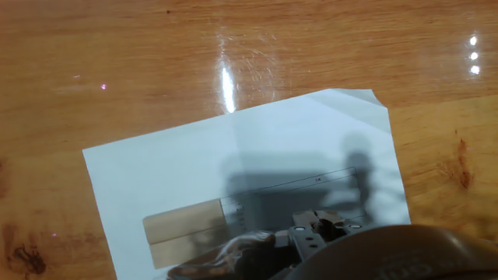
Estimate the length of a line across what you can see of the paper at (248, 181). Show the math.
Real size ≈ 30.1 cm
Endpoints: (100, 214), (394, 150)
Apparent size = √((394 − 100)² + (214 − 150)²) = 301 px
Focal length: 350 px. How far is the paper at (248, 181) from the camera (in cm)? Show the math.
Distance from the camera = focal length × real size / apparent size = 350 × 30.1 / 301 = 35.0 cm
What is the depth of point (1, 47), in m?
0.340
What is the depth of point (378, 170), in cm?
36.1
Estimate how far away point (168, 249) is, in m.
0.352
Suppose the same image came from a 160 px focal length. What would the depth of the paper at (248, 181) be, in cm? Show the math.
Distance from the camera = focal length × real size / apparent size = 160 × 30.1 / 301 = 16.0 cm
